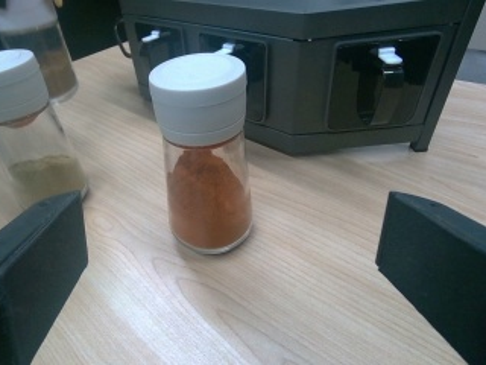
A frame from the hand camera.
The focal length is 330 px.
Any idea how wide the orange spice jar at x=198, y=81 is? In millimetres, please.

~53 mm

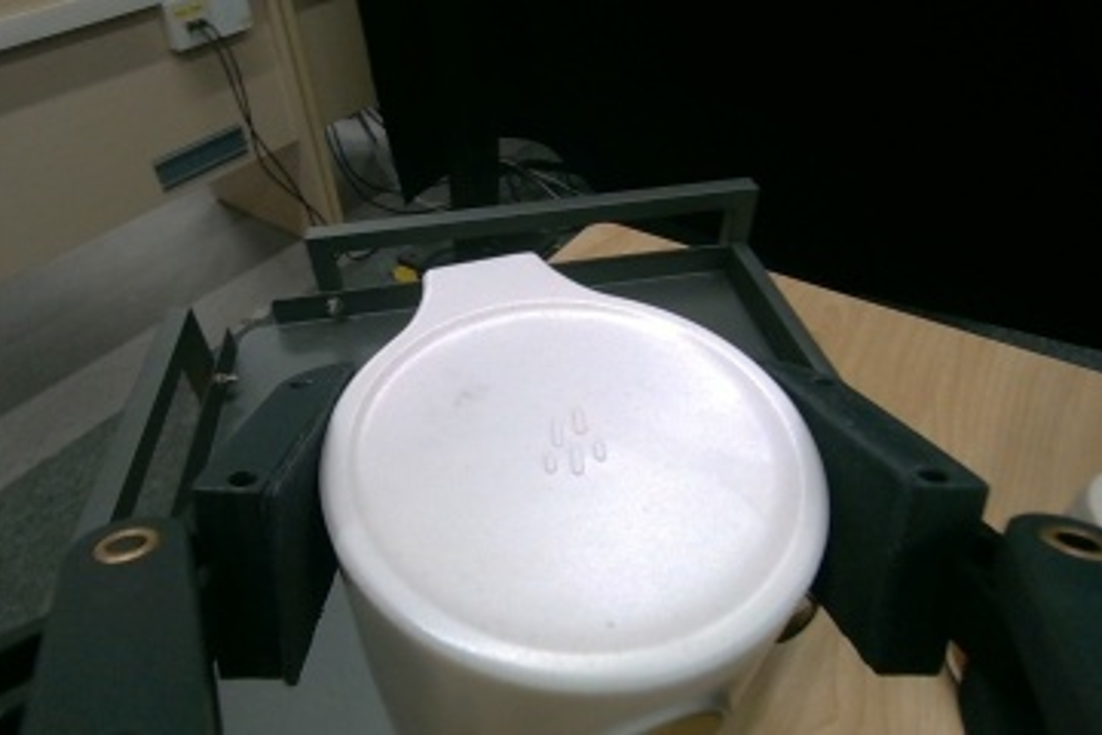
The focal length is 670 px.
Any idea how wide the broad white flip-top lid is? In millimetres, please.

~58 mm

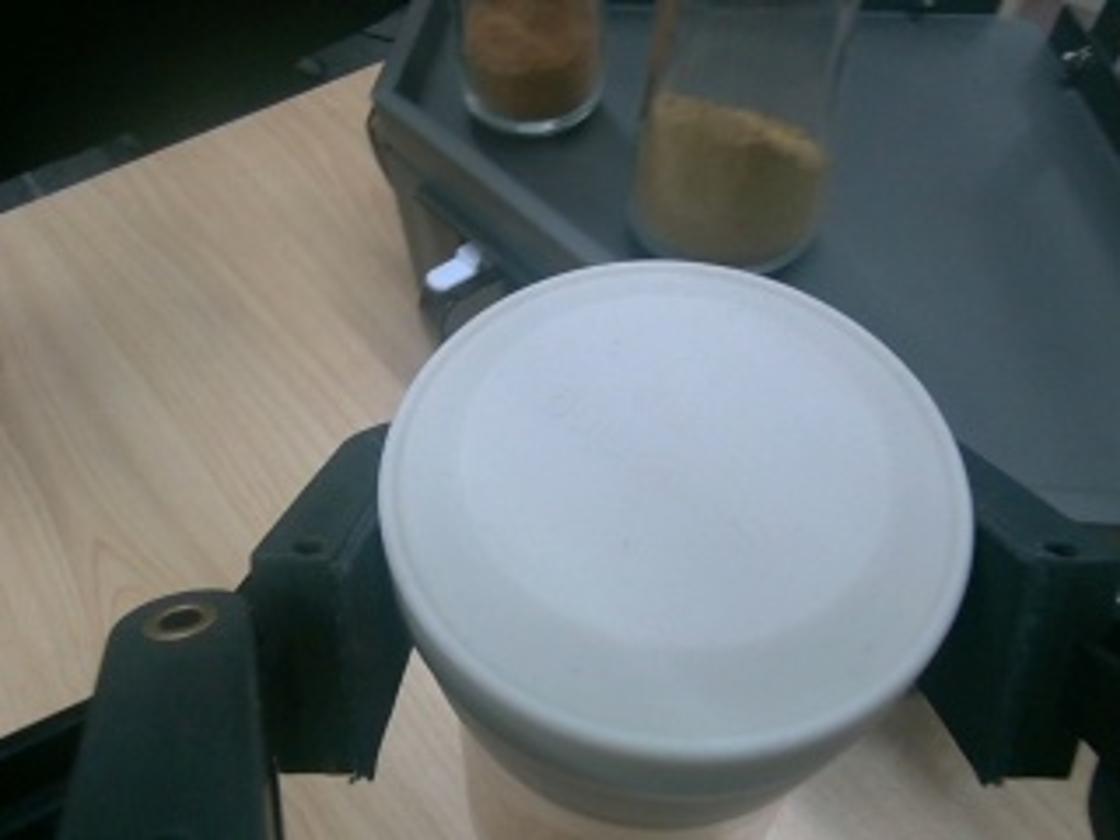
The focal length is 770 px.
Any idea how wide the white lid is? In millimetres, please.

~58 mm

